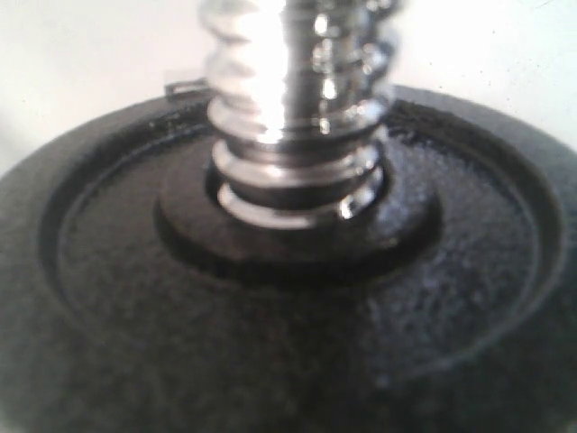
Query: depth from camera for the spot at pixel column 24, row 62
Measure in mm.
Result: 219 mm
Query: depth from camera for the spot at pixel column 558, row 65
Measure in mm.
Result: 254 mm
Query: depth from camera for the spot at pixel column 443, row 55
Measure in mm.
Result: 246 mm
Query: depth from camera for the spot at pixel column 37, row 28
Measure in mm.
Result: 220 mm
